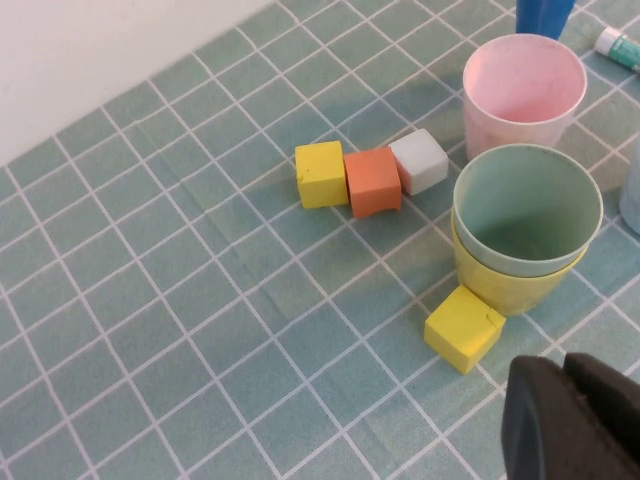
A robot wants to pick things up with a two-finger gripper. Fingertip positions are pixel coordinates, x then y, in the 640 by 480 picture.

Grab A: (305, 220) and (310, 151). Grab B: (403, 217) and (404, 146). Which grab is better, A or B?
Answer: A

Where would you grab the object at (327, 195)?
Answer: [[294, 189], [404, 178]]

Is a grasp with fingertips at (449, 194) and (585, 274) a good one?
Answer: Yes

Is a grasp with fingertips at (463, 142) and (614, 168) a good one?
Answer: No

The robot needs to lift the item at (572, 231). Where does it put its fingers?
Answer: [[435, 234], [595, 273]]

